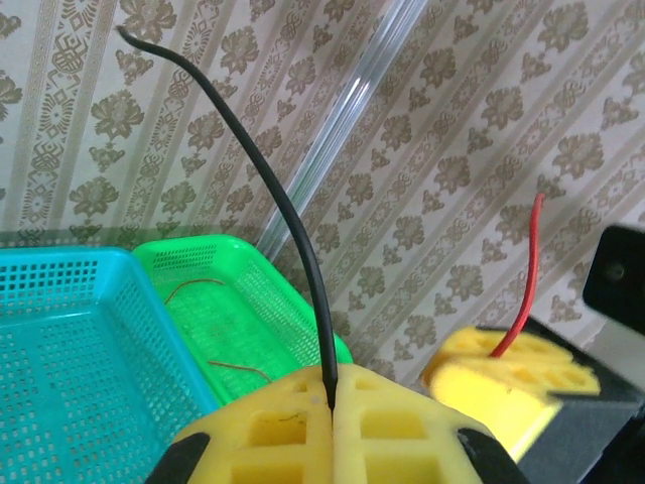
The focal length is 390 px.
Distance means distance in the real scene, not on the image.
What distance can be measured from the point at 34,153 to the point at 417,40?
64.2 cm

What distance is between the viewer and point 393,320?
79.9cm

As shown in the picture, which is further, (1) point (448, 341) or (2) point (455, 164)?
(2) point (455, 164)

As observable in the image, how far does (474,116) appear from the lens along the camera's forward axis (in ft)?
2.220

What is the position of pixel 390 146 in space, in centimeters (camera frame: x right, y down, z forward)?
(12.7, -18.9, 77.5)

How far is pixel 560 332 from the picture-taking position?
2.045 ft

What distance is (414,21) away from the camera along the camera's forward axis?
0.725 m

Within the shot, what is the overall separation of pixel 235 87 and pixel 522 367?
1.940ft

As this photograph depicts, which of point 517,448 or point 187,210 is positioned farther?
point 187,210

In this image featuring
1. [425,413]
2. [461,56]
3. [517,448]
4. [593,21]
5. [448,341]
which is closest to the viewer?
[425,413]

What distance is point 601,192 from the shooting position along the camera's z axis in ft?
1.899

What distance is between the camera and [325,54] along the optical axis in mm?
690

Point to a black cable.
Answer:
[277, 189]

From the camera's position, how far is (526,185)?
637 millimetres

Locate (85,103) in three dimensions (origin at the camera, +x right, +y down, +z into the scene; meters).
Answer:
(-0.298, -0.173, 0.482)

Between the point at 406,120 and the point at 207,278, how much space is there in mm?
499

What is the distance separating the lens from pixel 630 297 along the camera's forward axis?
162mm

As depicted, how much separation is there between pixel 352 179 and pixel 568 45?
429 millimetres
